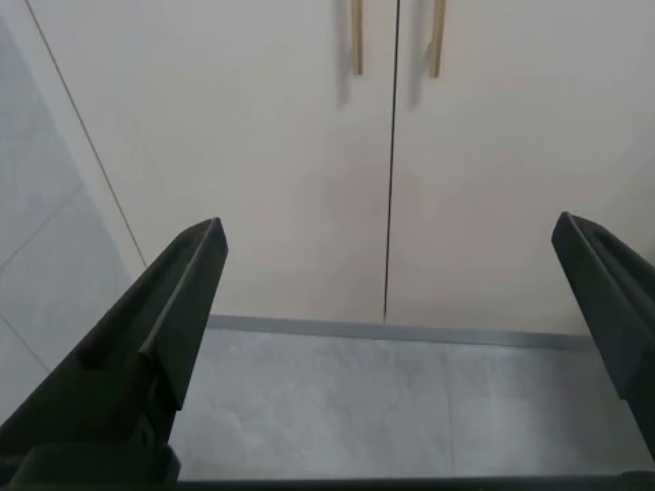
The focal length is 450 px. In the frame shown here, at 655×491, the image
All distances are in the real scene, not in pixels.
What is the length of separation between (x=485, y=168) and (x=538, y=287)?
0.791 ft

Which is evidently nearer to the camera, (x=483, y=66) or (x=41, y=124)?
(x=483, y=66)

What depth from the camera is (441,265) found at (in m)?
0.670

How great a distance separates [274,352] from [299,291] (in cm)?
19.8

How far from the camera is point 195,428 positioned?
779mm

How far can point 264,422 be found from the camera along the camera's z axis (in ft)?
2.560

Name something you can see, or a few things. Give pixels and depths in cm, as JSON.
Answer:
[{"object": "cupboard doors", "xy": [401, 138], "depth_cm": 54.3}]

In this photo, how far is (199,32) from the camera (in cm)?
49.1

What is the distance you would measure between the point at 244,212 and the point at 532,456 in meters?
0.610

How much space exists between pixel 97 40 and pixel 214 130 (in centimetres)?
15.6

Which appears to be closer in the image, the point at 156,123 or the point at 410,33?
the point at 410,33

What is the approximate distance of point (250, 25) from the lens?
47.9cm

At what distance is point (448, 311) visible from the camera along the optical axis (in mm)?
738

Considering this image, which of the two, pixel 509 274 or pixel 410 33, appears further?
pixel 509 274

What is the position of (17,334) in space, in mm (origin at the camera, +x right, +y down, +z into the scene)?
(-377, 109, 553)

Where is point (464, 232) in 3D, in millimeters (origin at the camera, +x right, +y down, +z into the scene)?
(197, -18, 622)

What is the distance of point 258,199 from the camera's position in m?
0.632

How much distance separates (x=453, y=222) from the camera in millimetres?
614
